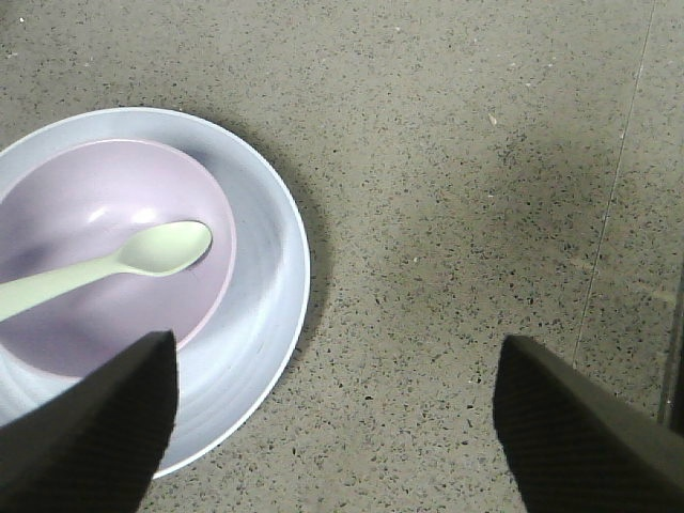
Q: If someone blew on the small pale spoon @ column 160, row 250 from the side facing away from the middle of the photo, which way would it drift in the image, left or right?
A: right
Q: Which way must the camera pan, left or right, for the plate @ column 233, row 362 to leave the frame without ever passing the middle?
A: right
